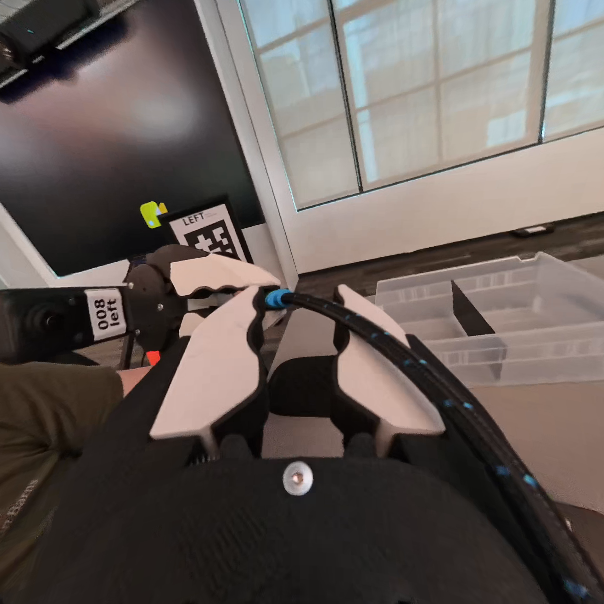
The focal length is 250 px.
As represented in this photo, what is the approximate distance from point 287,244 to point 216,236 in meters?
2.102

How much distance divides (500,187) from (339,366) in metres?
3.139

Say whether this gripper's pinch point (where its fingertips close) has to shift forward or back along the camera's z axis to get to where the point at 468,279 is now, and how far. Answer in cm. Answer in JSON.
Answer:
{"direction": "forward", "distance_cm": 33.1}

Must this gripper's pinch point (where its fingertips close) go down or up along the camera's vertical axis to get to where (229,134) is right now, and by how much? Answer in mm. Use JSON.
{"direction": "up", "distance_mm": 788}

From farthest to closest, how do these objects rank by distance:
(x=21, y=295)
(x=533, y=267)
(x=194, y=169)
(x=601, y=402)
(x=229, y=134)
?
(x=194, y=169)
(x=229, y=134)
(x=533, y=267)
(x=601, y=402)
(x=21, y=295)

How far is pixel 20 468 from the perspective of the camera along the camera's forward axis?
26.1cm

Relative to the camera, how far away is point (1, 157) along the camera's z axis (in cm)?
143.8

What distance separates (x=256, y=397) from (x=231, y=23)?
10.512 feet

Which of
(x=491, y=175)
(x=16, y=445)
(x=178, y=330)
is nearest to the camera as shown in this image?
(x=178, y=330)

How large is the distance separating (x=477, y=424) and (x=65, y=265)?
2375mm

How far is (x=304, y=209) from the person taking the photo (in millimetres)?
2749

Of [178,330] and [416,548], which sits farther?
[178,330]

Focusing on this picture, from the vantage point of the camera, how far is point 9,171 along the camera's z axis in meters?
1.472

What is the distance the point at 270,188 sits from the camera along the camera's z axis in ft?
8.625

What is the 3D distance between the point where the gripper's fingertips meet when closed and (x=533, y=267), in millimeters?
511

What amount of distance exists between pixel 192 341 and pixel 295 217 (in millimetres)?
2867

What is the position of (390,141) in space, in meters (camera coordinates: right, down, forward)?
(0.837, -1.521, 2.396)

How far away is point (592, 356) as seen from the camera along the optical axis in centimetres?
30.4

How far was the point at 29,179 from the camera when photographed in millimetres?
1475

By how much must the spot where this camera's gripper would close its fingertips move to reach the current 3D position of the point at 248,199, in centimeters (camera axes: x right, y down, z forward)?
(-27.6, -53.0, 118.1)

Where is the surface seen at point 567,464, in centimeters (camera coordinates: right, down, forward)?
(27.1, 16.6, 25.9)

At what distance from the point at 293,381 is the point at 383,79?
9.239 ft

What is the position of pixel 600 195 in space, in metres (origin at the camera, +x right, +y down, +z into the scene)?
(2.674, -0.955, 2.274)

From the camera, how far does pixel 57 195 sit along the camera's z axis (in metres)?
1.496

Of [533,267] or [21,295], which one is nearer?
[21,295]

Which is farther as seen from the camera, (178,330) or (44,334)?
(178,330)

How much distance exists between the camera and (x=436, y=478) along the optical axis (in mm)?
53
